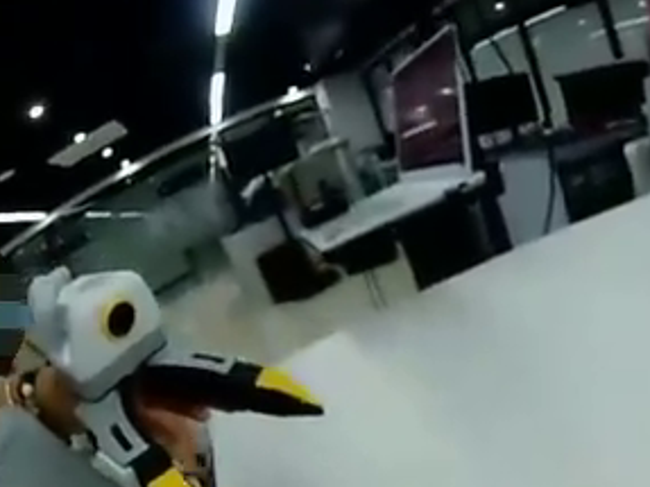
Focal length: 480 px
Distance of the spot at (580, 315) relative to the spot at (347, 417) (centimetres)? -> around 22.8 centimetres
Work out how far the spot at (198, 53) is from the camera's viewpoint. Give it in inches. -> around 153.0 inches
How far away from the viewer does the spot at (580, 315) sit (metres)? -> around 0.380 metres
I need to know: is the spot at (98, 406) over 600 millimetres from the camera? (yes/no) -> no
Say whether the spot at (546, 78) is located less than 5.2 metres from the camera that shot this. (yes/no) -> yes
